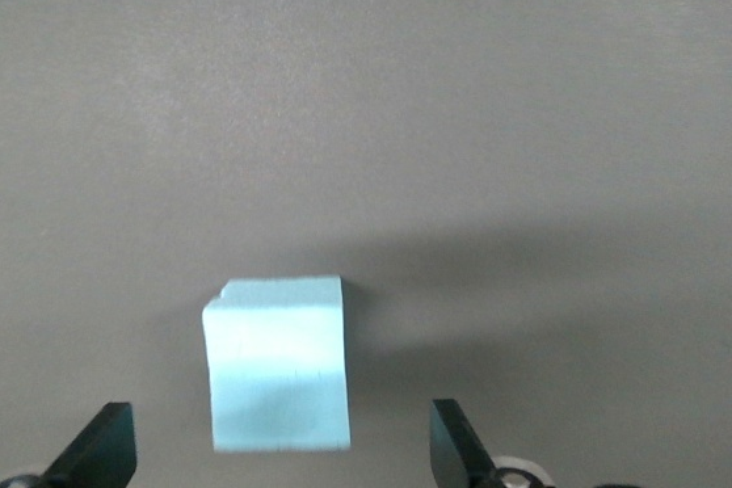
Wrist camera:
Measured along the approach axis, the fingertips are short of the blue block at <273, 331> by 0.04 m.
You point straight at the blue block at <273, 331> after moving 0.01 m to the left and 0.02 m up.
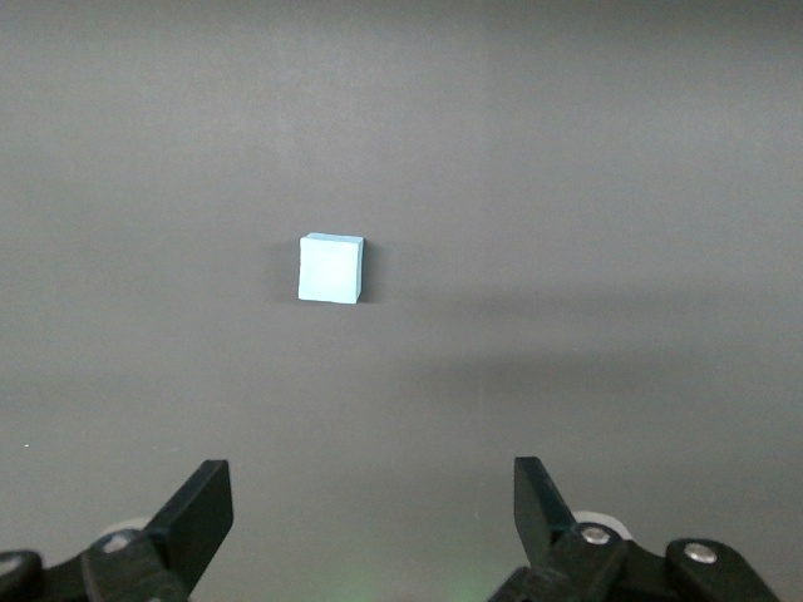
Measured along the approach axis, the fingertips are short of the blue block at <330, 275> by 0.33 m.
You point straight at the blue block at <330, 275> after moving 0.06 m to the left and 0.06 m up.
